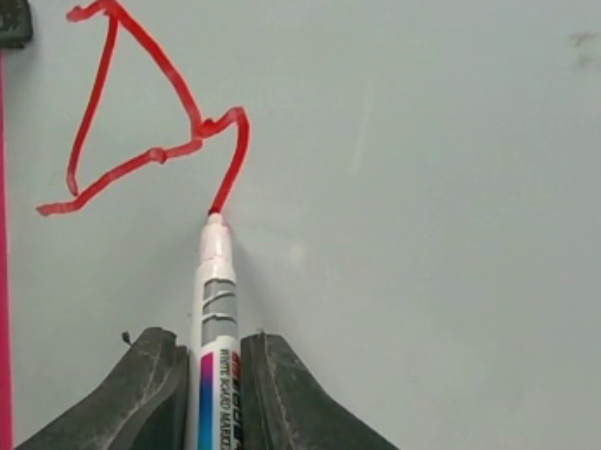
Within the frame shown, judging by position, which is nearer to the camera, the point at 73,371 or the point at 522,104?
the point at 522,104

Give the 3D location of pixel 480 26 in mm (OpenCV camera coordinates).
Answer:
(41, -46, 181)

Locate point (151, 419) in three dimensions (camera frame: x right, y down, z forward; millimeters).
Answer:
(-19, 25, 93)

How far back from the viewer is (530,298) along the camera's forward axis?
0.627 ft

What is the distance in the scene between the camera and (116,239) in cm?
21.5

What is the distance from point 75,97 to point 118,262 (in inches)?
1.92

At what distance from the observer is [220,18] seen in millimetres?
196

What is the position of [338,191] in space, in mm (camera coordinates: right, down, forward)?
(9, -9, 197)

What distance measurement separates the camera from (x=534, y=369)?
19.6cm

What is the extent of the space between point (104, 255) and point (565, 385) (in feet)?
0.427

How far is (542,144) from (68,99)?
12.7cm

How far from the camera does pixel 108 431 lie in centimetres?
8.8

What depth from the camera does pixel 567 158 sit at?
0.596 ft

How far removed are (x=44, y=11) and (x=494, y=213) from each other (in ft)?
0.438

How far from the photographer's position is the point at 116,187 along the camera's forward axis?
21.3cm

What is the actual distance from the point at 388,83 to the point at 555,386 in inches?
3.44

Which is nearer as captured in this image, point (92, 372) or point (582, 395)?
point (582, 395)

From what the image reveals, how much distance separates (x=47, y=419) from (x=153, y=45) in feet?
0.393

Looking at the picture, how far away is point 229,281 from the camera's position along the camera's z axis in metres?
0.171

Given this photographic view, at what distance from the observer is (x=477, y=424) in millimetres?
204

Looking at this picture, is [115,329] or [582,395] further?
[115,329]
